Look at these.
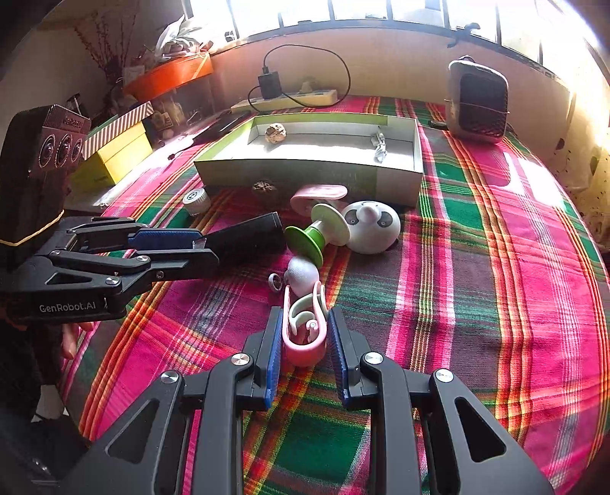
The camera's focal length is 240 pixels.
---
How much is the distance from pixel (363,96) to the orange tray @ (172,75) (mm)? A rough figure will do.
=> 490
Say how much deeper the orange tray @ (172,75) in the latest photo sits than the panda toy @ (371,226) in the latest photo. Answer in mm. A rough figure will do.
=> 228
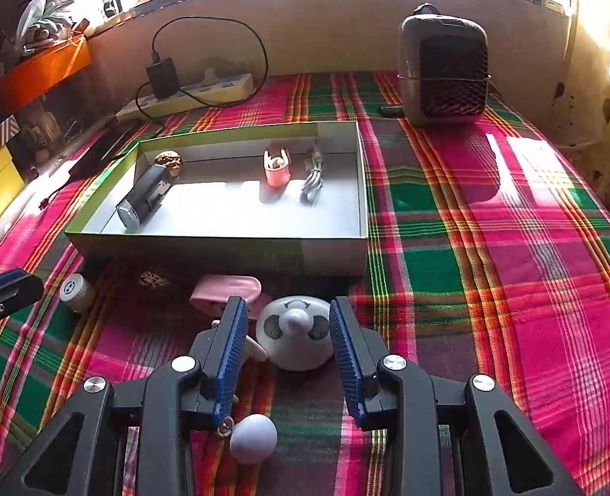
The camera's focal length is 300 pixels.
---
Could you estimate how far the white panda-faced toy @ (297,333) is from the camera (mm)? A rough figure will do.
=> 149
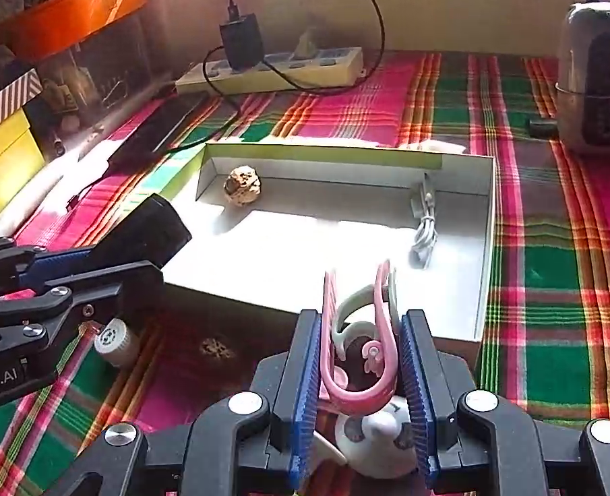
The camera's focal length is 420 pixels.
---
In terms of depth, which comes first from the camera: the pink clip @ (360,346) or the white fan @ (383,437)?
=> pink clip
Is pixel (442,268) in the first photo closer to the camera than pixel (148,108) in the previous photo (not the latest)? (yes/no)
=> Yes.
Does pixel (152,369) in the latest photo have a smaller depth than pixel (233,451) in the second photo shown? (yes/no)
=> No.
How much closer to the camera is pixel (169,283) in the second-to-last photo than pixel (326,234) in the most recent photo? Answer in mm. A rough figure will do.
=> 112
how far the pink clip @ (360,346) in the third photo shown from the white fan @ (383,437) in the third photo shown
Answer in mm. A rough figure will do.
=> 78
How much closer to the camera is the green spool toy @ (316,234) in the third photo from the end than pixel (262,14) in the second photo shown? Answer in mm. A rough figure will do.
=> 271
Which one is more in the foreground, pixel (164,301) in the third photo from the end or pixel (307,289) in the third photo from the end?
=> pixel (307,289) in the third photo from the end
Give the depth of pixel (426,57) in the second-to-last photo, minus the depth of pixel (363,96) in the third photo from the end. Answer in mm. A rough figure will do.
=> -221
